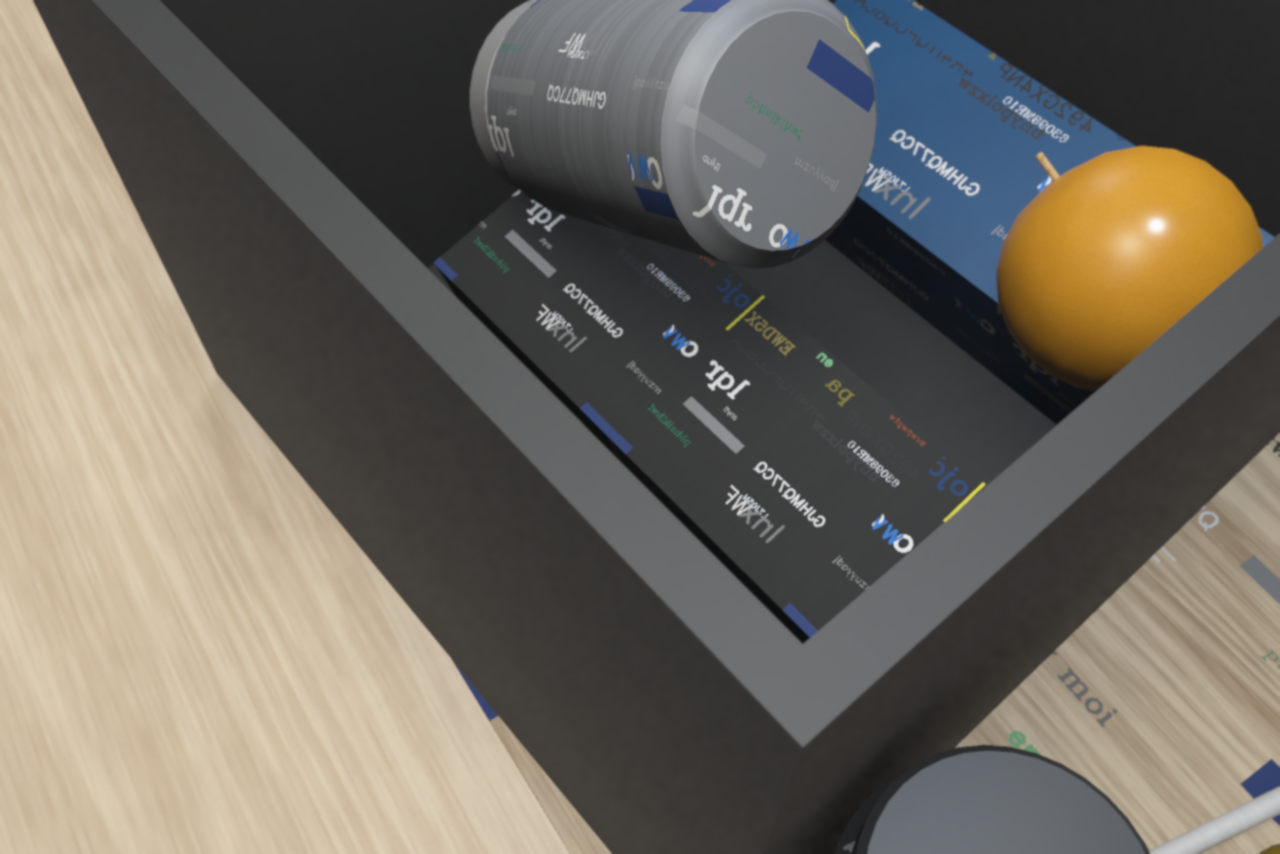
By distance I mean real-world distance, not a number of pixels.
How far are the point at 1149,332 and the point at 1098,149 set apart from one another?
116 millimetres

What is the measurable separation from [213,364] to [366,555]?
10.7 centimetres

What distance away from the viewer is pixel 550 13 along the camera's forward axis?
0.355 m

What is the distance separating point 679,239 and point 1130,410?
137mm

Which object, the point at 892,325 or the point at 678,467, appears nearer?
the point at 678,467

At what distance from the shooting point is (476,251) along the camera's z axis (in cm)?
42.0

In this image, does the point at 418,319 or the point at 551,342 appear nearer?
the point at 418,319

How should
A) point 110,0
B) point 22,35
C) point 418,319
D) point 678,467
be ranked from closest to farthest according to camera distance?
1. point 418,319
2. point 110,0
3. point 678,467
4. point 22,35

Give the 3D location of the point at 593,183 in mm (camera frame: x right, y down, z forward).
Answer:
(-13, -68, 333)

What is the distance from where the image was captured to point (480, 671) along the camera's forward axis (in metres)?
0.387

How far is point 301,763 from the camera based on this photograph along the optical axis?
1.321 ft

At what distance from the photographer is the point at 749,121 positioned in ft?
0.987

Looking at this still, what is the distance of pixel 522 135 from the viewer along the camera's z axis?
1.168 feet

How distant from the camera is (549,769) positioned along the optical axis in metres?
0.389

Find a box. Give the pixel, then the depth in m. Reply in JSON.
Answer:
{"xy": [713, 405], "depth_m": 0.380}

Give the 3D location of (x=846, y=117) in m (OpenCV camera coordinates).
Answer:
(0.055, -0.082, 0.318)

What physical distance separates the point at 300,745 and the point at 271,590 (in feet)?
0.200

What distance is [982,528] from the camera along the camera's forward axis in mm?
203
